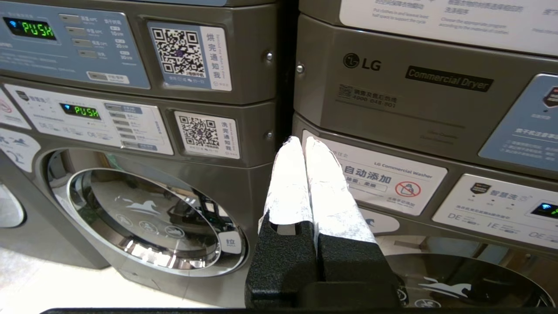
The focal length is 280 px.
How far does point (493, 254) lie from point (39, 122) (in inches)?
31.69

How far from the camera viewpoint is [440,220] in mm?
412

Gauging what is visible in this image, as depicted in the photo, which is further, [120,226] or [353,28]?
[120,226]

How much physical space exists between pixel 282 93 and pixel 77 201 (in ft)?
2.199

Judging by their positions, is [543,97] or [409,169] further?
[409,169]

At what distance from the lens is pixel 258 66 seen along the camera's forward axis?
37.0 cm

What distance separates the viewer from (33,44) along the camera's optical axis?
390mm

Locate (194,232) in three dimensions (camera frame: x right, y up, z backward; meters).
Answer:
(-0.216, -0.190, -0.729)

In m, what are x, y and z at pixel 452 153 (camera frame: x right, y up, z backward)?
(0.202, 0.006, -0.328)

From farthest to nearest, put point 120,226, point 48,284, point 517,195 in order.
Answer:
point 48,284
point 120,226
point 517,195

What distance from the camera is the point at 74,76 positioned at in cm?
41.6

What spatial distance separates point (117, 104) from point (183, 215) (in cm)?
32.6

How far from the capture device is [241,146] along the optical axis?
18.43 inches

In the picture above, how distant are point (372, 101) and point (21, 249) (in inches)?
61.25

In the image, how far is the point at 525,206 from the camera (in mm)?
350

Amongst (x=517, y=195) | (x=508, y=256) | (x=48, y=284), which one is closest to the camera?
(x=517, y=195)

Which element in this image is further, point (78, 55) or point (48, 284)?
point (48, 284)

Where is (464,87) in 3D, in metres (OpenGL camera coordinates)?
(0.180, 0.069, -0.274)

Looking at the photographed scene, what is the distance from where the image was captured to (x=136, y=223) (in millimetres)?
762

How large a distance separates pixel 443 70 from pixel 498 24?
5.2 cm

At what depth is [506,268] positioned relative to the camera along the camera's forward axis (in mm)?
473

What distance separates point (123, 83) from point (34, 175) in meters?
0.493

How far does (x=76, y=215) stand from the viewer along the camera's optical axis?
2.635 feet
